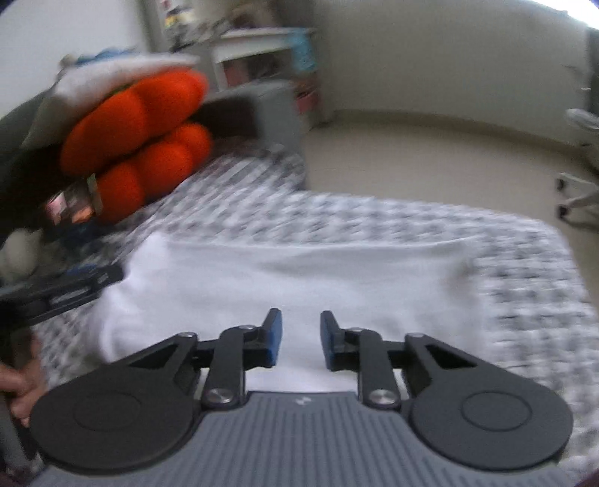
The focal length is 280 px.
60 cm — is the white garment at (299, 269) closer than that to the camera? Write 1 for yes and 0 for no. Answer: 1
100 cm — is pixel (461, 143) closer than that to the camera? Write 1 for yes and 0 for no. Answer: 0
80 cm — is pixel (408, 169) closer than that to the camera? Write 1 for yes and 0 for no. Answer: 0
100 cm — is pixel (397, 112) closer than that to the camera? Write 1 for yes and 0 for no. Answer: 0
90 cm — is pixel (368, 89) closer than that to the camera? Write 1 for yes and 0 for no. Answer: 0
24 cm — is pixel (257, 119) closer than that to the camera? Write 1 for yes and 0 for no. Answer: 0
